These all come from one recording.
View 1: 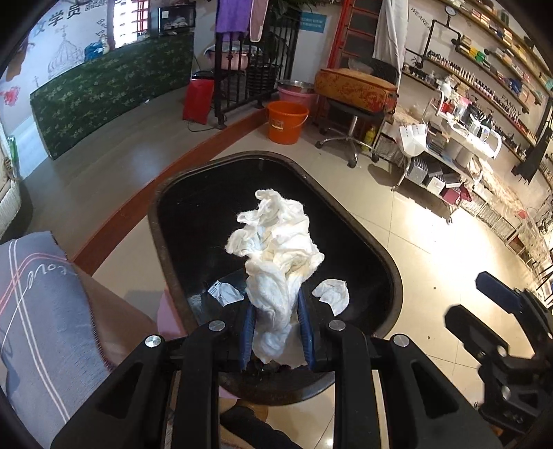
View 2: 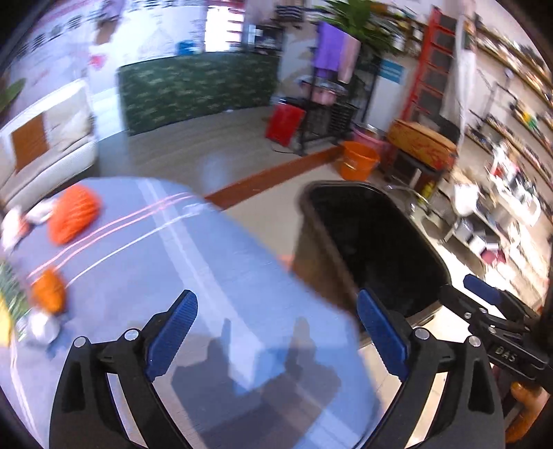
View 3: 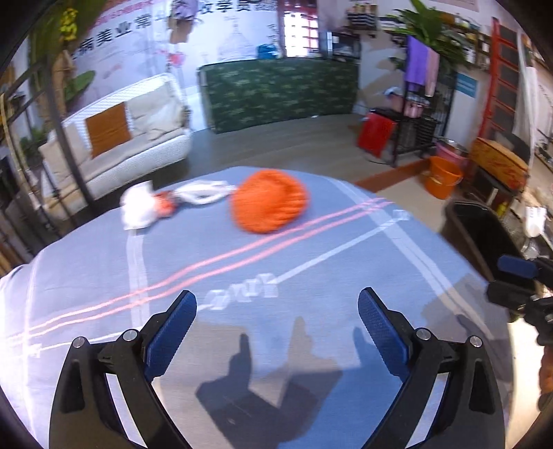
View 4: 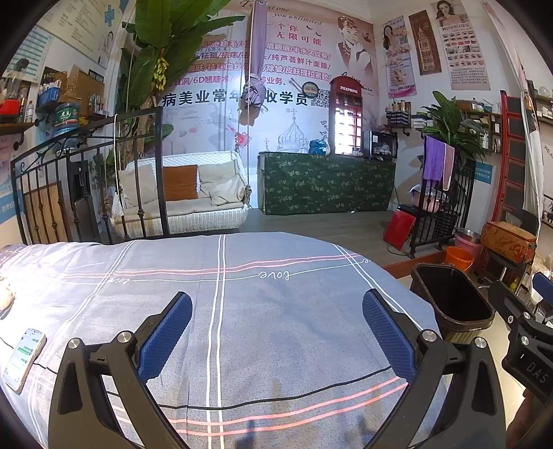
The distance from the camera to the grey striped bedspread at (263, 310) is 33.6 cm.
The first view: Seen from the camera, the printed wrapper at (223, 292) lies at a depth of 44.7 cm.
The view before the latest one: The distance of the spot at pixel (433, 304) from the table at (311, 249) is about 14.9 cm.
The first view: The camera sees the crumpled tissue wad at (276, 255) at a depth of 9.2 cm.
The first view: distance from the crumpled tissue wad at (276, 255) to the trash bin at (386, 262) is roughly 16.0 cm
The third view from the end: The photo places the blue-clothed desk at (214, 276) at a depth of 18.2 cm.
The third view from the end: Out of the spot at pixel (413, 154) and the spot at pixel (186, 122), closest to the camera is the spot at pixel (413, 154).
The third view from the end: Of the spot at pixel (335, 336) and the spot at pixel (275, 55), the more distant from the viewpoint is the spot at pixel (275, 55).
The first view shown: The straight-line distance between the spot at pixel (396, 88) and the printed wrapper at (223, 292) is 146.5 cm.
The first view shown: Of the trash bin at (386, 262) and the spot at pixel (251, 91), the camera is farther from the spot at pixel (251, 91).
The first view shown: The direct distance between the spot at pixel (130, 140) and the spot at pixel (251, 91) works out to 100.1 cm.
